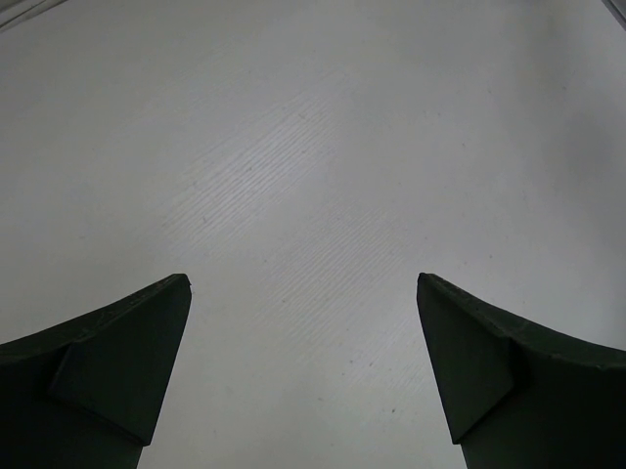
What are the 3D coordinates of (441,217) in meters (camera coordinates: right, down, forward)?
(0.137, -0.025, 0.416)

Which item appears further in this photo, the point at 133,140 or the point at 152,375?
the point at 133,140

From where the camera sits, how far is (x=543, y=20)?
52.1 cm

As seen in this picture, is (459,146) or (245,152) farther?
(459,146)

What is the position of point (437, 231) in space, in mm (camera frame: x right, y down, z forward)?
(131, -10, 411)

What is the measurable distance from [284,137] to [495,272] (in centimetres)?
27.3

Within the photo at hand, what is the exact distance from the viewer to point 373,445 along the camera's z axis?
35.1cm

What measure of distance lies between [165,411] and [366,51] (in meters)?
0.411

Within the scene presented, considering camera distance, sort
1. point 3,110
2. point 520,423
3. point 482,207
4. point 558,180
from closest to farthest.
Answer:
point 520,423 < point 3,110 < point 482,207 < point 558,180

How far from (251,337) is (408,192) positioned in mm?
219

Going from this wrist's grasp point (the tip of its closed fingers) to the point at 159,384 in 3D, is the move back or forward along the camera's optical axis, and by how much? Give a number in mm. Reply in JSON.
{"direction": "back", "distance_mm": 26}

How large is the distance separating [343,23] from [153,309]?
0.411 metres

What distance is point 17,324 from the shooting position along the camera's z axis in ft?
0.948

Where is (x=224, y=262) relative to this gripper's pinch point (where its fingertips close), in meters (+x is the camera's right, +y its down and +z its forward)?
(-0.076, 0.004, 0.192)

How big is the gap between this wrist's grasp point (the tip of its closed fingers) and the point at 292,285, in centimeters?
20.8

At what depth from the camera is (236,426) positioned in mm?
321

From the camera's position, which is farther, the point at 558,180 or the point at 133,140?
the point at 558,180

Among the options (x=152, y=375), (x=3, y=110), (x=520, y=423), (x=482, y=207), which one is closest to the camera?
(x=520, y=423)

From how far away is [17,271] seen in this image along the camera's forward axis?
0.968ft

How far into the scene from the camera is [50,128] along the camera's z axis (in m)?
0.320

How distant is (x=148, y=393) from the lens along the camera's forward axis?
11.5cm

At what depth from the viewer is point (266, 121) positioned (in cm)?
37.7

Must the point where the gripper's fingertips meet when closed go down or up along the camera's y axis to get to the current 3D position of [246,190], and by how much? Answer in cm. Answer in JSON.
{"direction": "up", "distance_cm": 6.3}

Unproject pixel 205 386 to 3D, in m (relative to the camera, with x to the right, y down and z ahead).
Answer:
(-0.092, 0.123, 0.319)

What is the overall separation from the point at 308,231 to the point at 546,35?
44.5 centimetres

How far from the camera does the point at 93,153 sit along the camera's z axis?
32.6cm

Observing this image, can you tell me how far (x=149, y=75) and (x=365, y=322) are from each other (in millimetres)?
308
